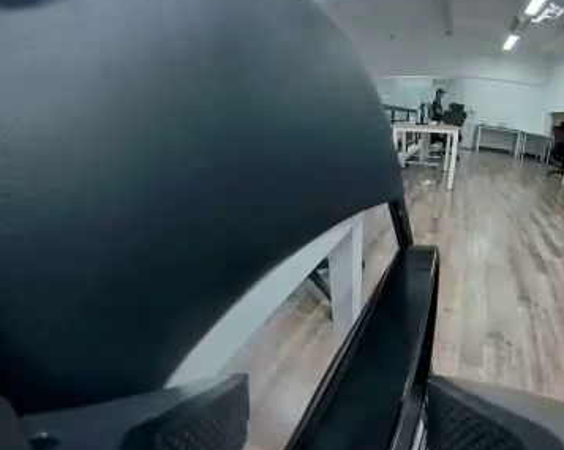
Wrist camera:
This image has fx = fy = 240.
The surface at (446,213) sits 74.8 inches from the camera.
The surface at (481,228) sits 61.7 inches from the camera.
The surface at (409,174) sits 130.0 inches from the camera.
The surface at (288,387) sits 31.5 inches from the camera.
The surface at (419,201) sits 88.8 inches from the camera.
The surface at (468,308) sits 35.1 inches from the camera.
